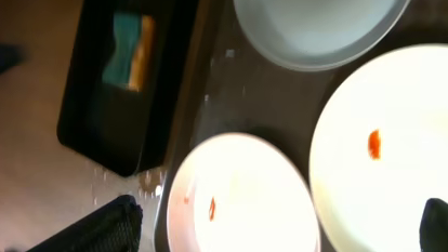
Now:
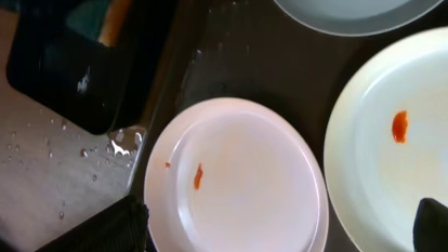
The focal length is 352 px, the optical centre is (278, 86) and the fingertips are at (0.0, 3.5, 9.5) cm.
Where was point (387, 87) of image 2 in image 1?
[359, 108]
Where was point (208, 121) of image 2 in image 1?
[217, 156]
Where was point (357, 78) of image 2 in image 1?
[331, 103]
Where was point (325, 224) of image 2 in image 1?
[319, 244]
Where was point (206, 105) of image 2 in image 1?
[214, 141]
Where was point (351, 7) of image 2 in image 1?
[322, 43]
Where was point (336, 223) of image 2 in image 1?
[326, 241]
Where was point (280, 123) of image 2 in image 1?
[275, 153]
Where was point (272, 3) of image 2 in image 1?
[259, 49]
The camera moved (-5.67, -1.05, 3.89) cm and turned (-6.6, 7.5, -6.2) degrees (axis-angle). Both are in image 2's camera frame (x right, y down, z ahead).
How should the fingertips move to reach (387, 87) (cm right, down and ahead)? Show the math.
Match in image 1: (359, 108)
Lens distortion: small
Corrected for the turn = (359, 108) rotated by (6.6, -7.5, 6.2) degrees = (311, 73)
Shift in x = 311 - 387 = -76 px
Pixels from centre = 311 - 278 = 33 px
Depth = (focal length * move right - pixels from centre * move ahead) / shift = (352 * (-5.67) - 33 * 3.89) / (-76) = (-1995.84 - 128.37) / (-76) = -2124.21 / (-76) = 28.0 cm
Right of the camera = (x - centre x) * depth / focal length = (387 - 278) * 28.0 / 352 = 8.7 cm
Down from the camera = (y - centre y) * depth / focal length = (87 - 86) * 28.0 / 352 = 0.1 cm
From the fingertips = (right, down, depth) - fingertips = (8.7, 0.1, 28.0) - (0.0, 3.5, 9.5) = (8.7, -3.4, 18.5) cm
Is that point where the fingertips would close? no
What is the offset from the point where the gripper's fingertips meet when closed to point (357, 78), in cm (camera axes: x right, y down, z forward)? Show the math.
Match in image 1: (331, 103)
Lens distortion: small
Corrected for the turn = (331, 103) rotated by (6.6, -7.5, 6.2) degrees = (285, 66)
Shift in x = 285 - 357 = -72 px
Pixels from centre = 285 - 278 = 7 px
Depth = (focal length * move right - pixels from centre * move ahead) / shift = (352 * (-5.67) - 7 * 3.89) / (-72) = (-1995.84 - 27.23) / (-72) = -2023.07 / (-72) = 28.1 cm
Right of the camera = (x - centre x) * depth / focal length = (357 - 278) * 28.1 / 352 = 6.3 cm
Down from the camera = (y - centre y) * depth / focal length = (78 - 86) * 28.1 / 352 = -0.6 cm
From the fingertips = (right, down, depth) - fingertips = (6.3, -0.6, 28.1) - (0.0, 3.5, 9.5) = (6.3, -4.1, 18.6) cm
Is that point where the fingertips would close? no
